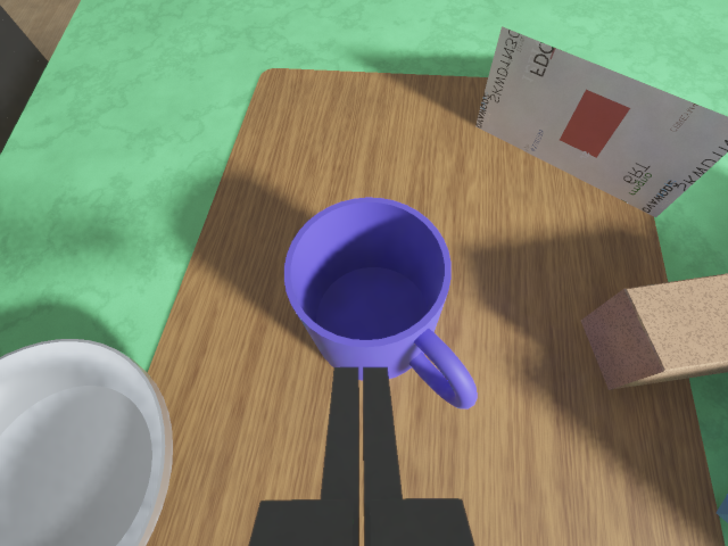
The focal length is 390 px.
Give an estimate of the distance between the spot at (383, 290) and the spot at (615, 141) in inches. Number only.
7
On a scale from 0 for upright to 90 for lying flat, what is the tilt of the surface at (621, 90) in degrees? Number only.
0
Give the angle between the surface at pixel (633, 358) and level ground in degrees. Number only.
90
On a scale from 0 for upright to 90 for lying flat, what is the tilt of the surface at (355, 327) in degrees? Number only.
90
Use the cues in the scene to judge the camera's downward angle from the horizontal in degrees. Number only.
64
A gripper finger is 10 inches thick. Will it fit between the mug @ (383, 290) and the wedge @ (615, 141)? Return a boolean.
false
